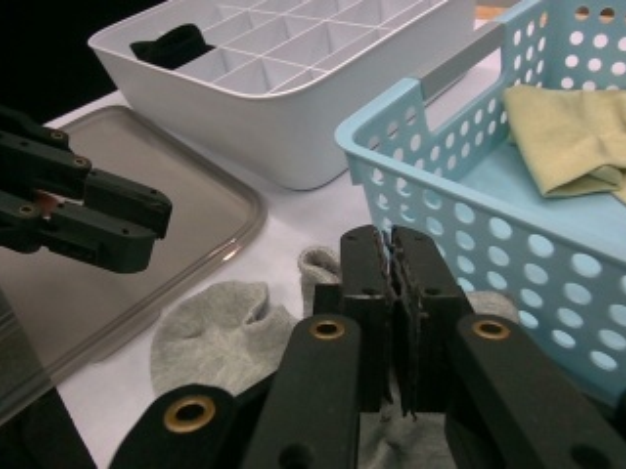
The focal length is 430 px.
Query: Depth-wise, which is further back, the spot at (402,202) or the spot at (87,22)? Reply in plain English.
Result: The spot at (87,22) is further.
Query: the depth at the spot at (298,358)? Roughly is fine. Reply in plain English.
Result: About 6cm from the camera.
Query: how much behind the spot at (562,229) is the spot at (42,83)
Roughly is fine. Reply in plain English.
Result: By about 76cm.
